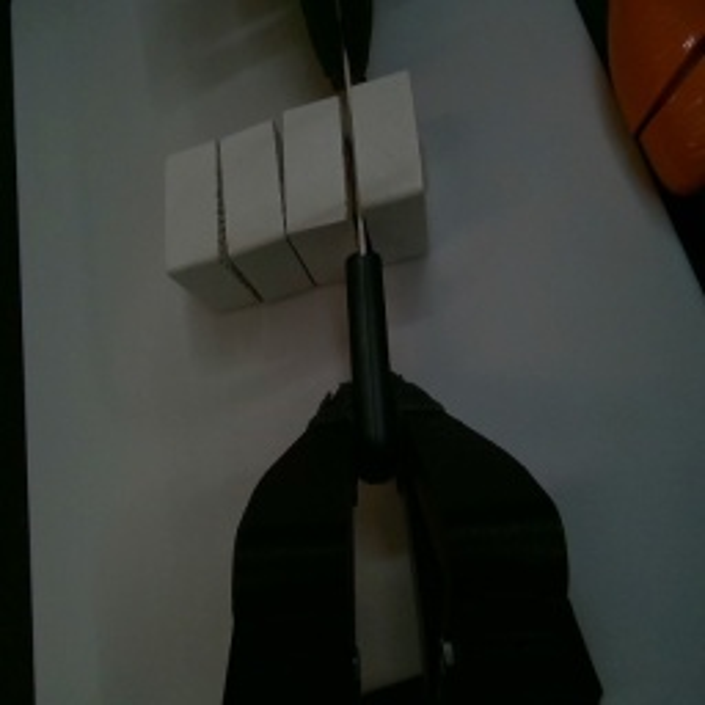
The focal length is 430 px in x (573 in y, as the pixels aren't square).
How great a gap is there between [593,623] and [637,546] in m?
0.023

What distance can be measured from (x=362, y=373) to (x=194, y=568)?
0.312 feet

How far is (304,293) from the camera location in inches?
7.00

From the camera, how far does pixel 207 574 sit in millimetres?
163

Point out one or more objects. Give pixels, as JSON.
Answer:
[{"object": "thin dark rod", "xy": [362, 331]}]

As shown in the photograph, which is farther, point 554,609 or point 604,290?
point 604,290

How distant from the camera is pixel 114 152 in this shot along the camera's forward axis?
21.6 cm

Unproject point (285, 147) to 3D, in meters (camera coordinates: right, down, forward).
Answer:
(-0.024, -0.053, 0.150)

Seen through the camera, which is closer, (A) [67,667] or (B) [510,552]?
(B) [510,552]

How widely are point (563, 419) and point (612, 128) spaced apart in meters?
0.084

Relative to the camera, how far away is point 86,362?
195 mm

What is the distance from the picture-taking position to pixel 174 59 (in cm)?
21.7

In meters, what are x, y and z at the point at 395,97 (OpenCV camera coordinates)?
(0.013, -0.061, 0.138)

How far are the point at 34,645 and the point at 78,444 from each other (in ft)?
0.198

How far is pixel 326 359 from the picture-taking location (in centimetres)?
17.0

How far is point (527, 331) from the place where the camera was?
153 mm

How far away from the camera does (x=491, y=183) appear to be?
16.5cm
